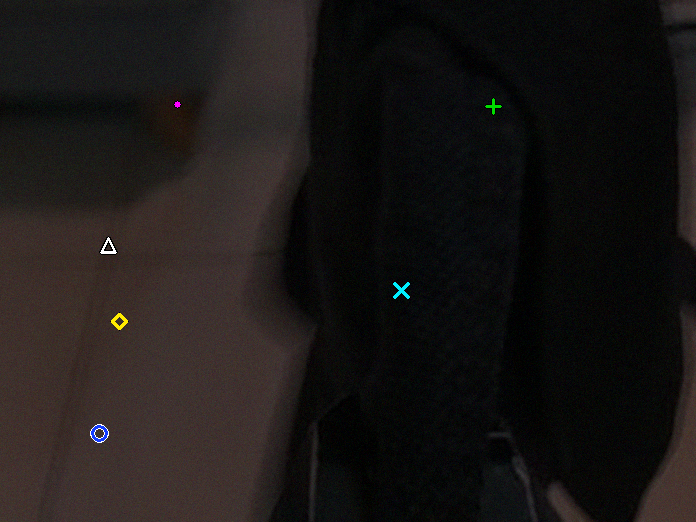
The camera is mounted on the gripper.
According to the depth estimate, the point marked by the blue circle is 93.5 cm from the camera.
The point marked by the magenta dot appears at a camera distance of 109.7 cm.
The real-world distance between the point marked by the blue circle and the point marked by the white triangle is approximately 24.8 cm.
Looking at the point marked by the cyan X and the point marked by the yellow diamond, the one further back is the point marked by the yellow diamond.
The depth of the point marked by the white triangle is 108.2 cm.
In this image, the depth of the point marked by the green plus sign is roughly 8.9 cm.
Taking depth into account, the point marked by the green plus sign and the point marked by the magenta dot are 104.6 cm apart.
